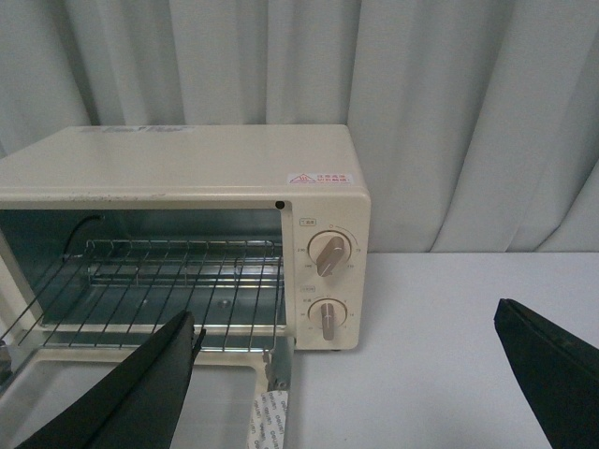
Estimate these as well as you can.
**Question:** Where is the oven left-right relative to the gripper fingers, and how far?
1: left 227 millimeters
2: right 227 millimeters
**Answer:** 1

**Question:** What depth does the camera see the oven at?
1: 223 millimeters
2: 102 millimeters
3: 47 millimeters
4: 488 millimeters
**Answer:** 4

